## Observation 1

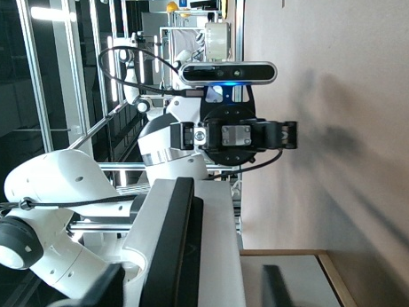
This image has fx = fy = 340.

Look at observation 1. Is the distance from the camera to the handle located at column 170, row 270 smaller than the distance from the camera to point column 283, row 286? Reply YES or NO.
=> NO
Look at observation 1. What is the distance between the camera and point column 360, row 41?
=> 292 mm
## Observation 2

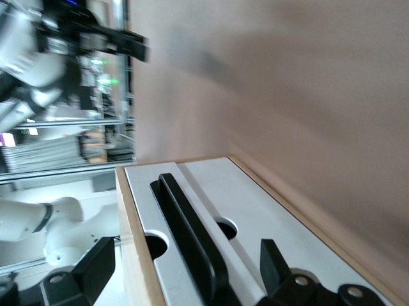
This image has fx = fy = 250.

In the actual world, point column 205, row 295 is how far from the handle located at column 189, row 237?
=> 57 mm
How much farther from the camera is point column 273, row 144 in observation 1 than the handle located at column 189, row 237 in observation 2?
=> 92 mm
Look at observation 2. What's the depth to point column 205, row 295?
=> 193 mm
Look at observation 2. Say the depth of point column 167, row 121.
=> 787 mm
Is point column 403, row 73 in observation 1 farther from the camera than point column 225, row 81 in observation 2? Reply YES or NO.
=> NO
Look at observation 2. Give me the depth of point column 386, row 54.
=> 207 mm
